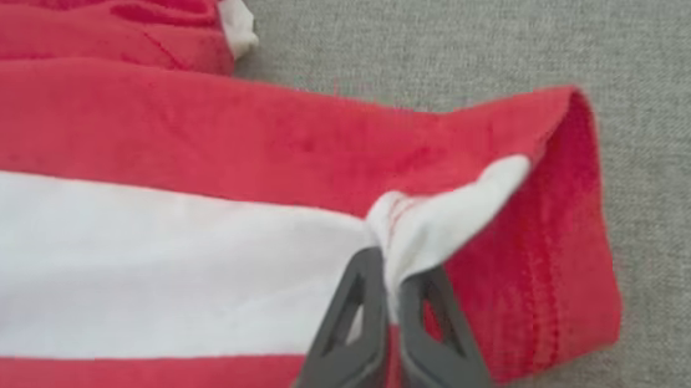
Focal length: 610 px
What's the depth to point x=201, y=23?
0.147 m
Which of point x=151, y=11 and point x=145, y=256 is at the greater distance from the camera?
Point x=151, y=11
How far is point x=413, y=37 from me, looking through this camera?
0.174 m
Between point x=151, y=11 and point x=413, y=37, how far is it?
0.069 m
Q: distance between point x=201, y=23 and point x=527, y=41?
0.083 m
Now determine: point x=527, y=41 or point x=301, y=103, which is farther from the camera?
Point x=527, y=41
